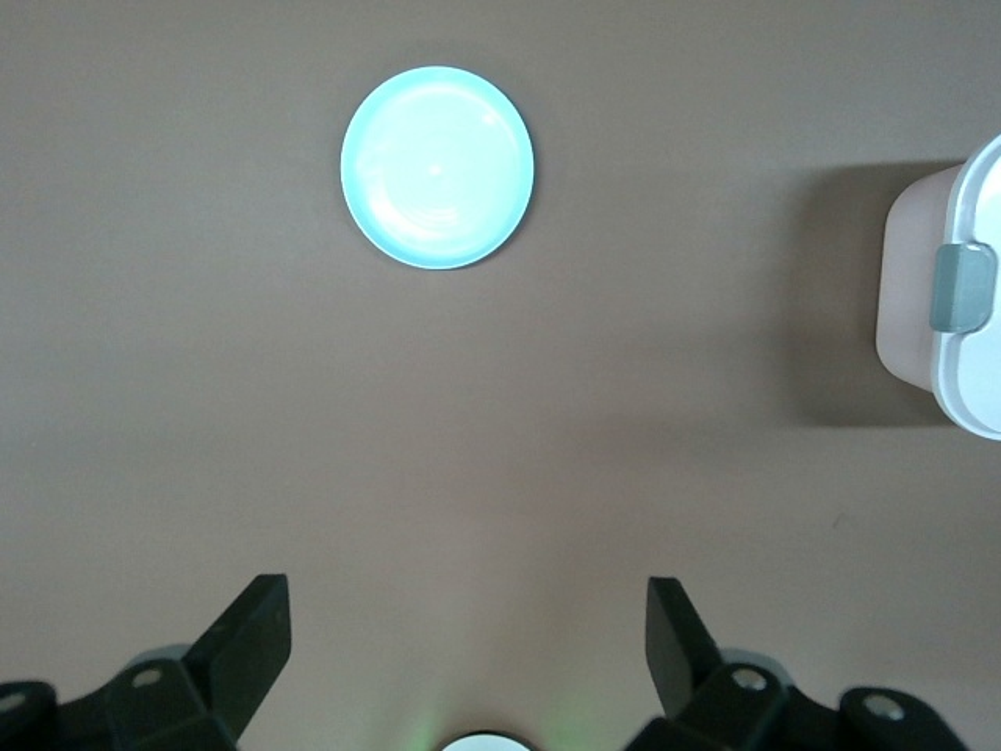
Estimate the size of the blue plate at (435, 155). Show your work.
Actual size: about 18.5 cm
Opposite edges: (437, 68), (437, 268)
Apparent size = 268 - 68 = 200 px
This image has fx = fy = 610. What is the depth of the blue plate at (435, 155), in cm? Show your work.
Depth = focal length * actual size / apparent size = 610 * 18.5 / 200 = 56.4 cm
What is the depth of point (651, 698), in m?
0.688
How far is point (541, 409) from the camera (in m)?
0.632
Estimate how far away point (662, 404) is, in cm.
62.5
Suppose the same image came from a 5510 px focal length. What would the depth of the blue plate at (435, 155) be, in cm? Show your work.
Depth = focal length * actual size / apparent size = 5510 * 18.5 / 200 = 509.7 cm
